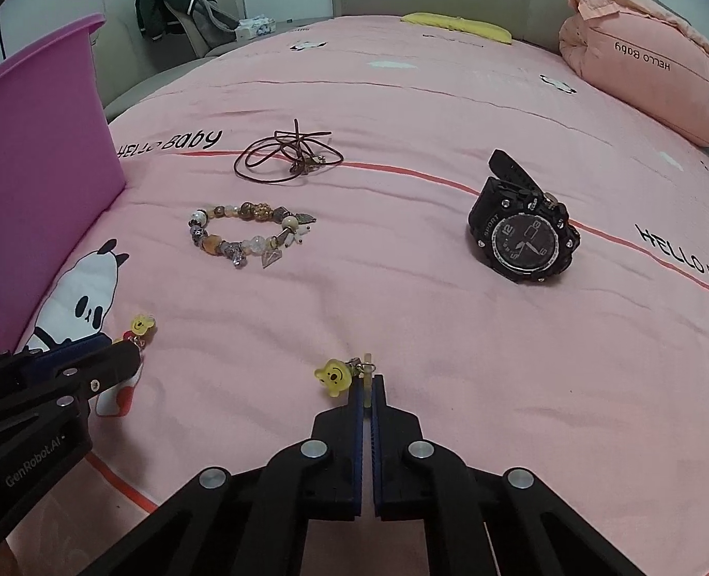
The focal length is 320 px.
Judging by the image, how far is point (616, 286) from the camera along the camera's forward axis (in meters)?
0.15

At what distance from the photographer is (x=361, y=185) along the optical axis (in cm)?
20.9

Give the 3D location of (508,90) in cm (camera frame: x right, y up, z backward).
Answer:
(23.8, 32.1, -39.2)

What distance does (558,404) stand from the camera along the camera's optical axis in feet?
0.36

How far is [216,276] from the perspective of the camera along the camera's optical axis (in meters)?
0.16

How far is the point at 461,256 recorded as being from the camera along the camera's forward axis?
168 mm

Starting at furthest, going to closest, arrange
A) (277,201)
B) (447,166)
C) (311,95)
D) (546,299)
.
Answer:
(311,95), (447,166), (277,201), (546,299)

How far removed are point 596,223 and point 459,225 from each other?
0.12m

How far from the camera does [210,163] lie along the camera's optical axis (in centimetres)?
24.0

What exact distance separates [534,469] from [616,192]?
0.28 metres

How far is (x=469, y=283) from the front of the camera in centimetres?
15.5

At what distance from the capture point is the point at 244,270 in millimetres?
164

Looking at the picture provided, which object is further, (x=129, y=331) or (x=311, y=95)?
(x=311, y=95)

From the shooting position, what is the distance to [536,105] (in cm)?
35.8

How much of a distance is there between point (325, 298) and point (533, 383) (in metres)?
0.10

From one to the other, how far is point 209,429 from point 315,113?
30.5 centimetres

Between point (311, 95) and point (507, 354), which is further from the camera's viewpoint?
point (311, 95)

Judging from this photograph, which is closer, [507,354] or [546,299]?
[507,354]

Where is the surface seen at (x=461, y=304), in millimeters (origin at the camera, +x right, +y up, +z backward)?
(51, -7, -147)

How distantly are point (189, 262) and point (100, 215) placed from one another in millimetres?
156

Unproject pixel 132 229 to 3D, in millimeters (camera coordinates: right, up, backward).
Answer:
(-169, 48, -197)

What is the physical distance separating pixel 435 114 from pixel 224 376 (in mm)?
318

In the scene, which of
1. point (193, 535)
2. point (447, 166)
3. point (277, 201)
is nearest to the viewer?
point (193, 535)
